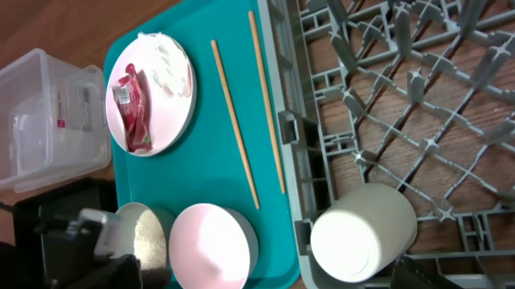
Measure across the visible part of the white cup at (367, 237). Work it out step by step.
Physical size ≈ 6.0 cm
Endpoints: (337, 200), (389, 264)
Size in pixels = √((389 - 337)² + (264 - 200)²) = 82 px
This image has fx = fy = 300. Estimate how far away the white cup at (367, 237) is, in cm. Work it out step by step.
Distance = focal length · physical size / size in pixels = 300 · 6.0 / 82 = 22.0 cm
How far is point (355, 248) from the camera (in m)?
0.21
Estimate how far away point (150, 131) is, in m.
0.46
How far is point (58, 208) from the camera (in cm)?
57.8
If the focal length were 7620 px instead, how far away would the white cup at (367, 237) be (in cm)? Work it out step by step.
Distance = focal length · physical size / size in pixels = 7620 · 6.0 / 82 = 557.6 cm
